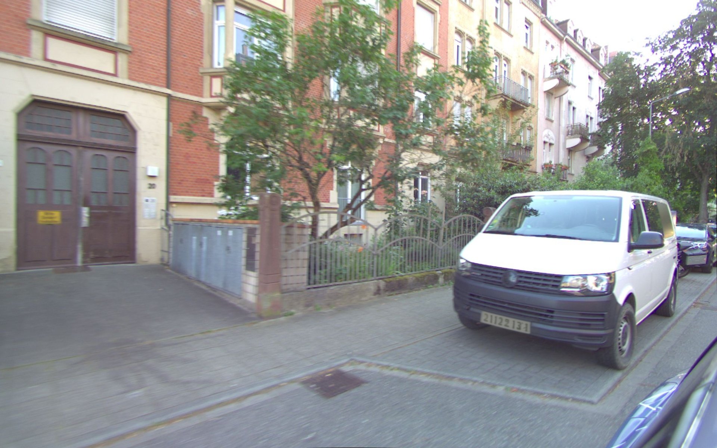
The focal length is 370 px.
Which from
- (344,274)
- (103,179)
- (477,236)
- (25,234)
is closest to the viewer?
(477,236)

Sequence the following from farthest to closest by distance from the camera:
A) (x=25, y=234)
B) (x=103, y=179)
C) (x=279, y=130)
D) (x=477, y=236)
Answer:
1. (x=103, y=179)
2. (x=25, y=234)
3. (x=279, y=130)
4. (x=477, y=236)

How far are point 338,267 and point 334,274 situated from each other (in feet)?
2.37

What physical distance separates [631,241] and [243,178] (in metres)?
5.65

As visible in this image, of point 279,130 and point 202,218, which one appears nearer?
point 279,130

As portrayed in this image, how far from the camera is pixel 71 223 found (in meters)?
8.78

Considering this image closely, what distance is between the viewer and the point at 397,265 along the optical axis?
294 inches

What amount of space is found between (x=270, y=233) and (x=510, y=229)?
10.7 ft

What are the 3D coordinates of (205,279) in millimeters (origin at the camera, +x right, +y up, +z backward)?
(-2869, -1111, -7175)

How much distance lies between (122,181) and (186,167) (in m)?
1.60

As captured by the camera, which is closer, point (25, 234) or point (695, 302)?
point (695, 302)

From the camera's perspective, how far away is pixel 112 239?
931cm

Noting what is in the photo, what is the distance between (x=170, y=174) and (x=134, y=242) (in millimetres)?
1960

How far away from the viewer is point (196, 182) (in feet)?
34.6

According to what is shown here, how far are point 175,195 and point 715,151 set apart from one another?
2852 centimetres

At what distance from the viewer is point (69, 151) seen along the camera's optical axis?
8.73m

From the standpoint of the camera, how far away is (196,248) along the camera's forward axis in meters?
7.66

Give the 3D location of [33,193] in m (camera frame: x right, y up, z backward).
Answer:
(-7.21, 0.57, -8.35)

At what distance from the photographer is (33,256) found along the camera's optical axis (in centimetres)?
832

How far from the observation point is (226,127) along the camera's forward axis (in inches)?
210

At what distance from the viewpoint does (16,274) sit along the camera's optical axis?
7.58m

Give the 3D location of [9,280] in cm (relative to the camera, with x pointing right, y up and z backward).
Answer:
(-643, -109, -691)
